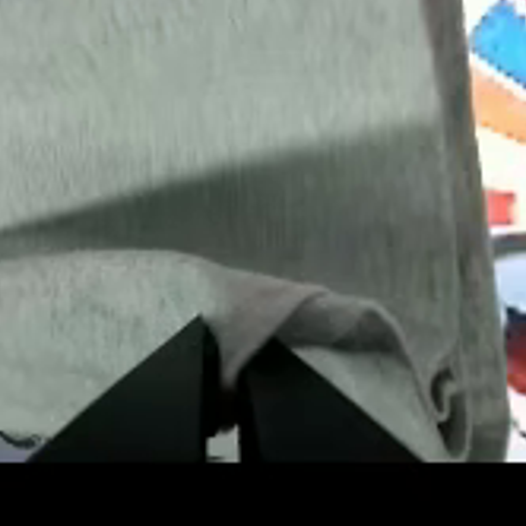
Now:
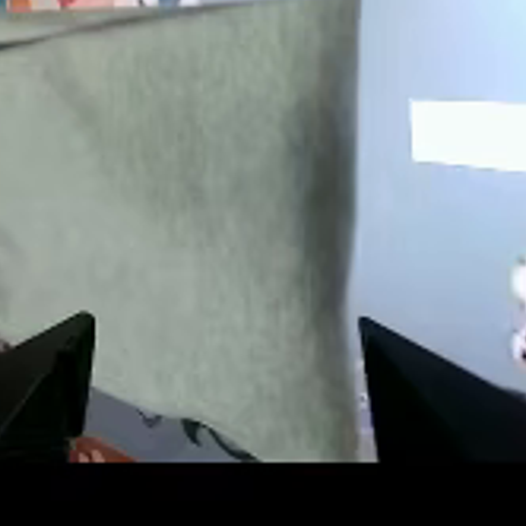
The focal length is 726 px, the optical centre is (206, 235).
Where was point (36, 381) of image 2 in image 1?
on the gripper
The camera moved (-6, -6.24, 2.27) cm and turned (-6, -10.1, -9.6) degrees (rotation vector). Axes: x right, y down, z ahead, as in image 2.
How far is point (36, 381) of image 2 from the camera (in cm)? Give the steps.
In image 1: it moves with the camera, so can't triangulate
Depth by eye ≈ 15.3 cm
